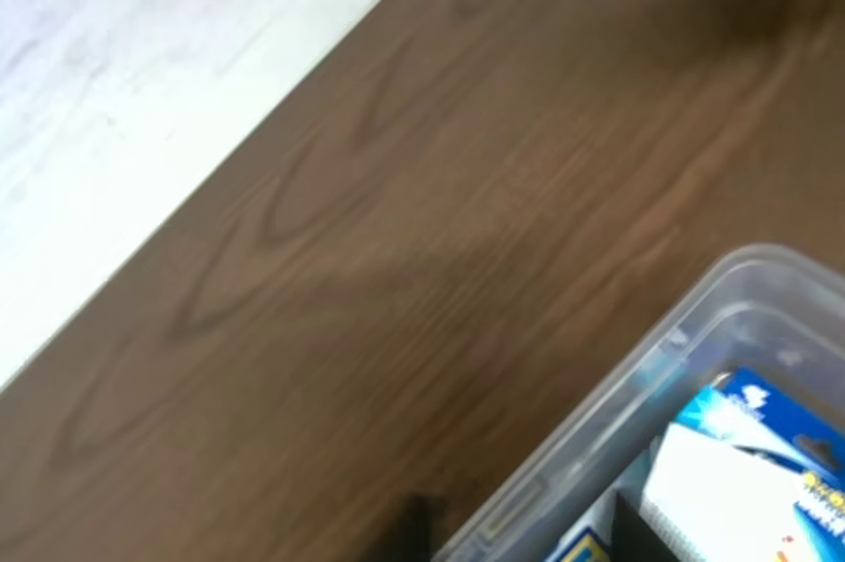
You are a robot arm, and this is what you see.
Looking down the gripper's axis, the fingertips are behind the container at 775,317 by 161 mm.
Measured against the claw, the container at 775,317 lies right.
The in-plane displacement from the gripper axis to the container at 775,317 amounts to 122 mm right and 41 mm down.
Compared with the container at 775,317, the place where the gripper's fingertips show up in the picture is lower.
